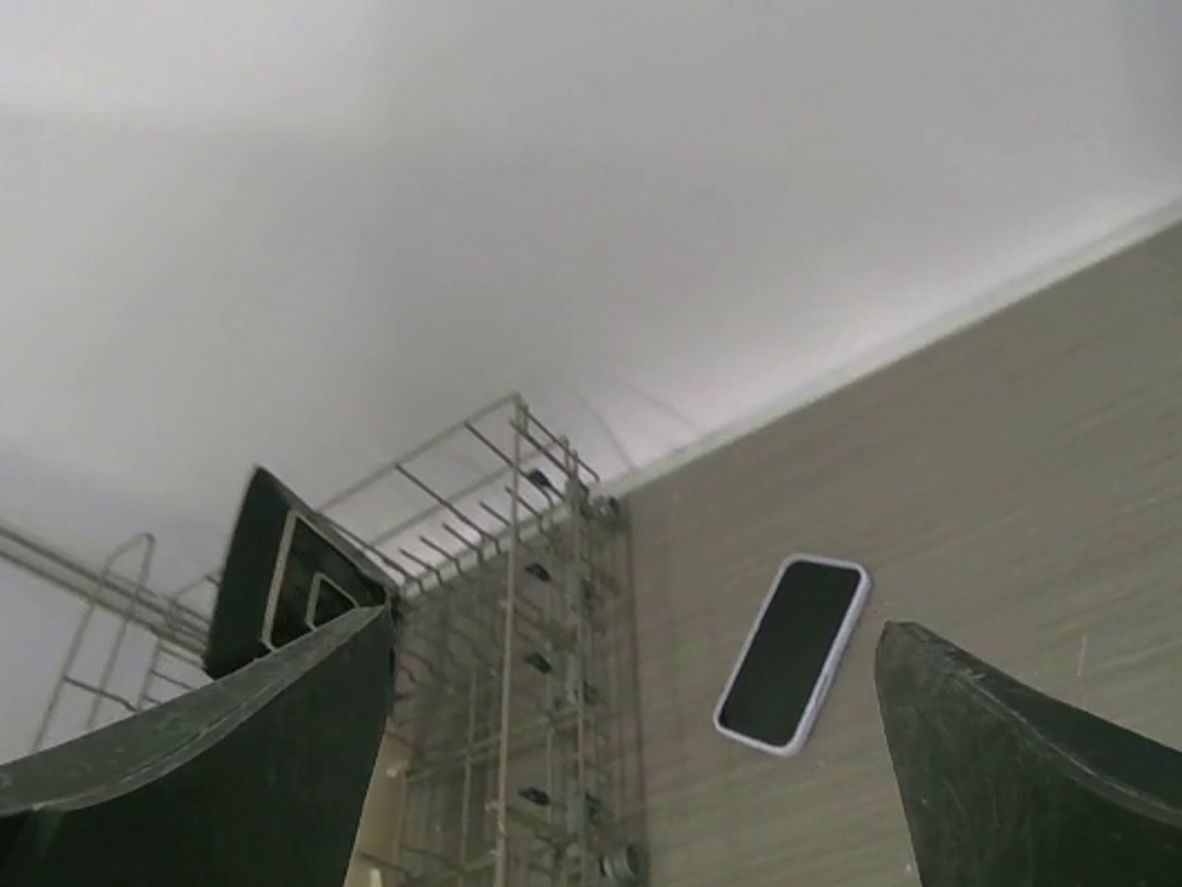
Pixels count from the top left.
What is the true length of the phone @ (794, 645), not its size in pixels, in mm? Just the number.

152

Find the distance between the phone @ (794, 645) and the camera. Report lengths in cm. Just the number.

64.4

